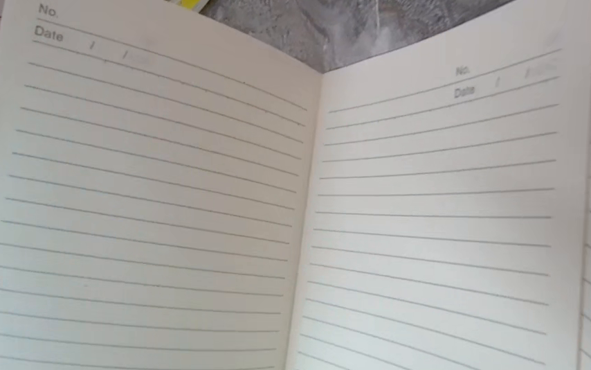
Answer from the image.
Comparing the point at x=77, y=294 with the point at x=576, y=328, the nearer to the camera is the point at x=576, y=328.
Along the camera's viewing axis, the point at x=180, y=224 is 0.218 metres out.
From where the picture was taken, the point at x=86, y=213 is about 0.202 metres away.
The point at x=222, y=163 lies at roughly 0.228 metres from the camera.
